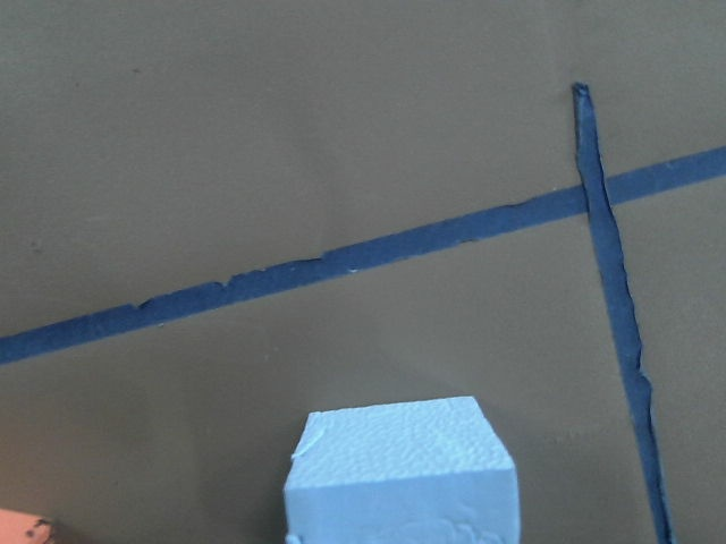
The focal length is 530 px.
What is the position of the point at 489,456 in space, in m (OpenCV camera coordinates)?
(0.033, 0.048, 0.139)

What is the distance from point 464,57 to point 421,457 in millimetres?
129

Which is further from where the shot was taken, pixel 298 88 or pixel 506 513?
pixel 298 88

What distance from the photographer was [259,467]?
192mm

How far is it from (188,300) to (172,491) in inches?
2.80

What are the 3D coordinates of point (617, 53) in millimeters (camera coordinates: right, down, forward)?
(86, -75, 177)

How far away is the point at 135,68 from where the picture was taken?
0.179 m

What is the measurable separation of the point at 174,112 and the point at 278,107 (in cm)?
3.6

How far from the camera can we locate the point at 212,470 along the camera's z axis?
19.3 centimetres

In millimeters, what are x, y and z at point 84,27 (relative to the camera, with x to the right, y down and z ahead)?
(-95, -84, 178)

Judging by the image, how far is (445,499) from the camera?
0.437 feet

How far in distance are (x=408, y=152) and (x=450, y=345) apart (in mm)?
69

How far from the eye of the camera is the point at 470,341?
0.614ft

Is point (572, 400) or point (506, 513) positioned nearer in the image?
point (506, 513)

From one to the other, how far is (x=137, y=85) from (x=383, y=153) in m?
0.087

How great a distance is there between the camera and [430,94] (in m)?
0.179

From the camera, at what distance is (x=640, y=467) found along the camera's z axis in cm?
19.1

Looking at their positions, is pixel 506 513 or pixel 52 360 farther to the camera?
pixel 52 360

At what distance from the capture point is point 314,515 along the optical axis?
133mm

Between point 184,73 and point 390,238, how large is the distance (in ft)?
0.295

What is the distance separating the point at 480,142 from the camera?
180mm
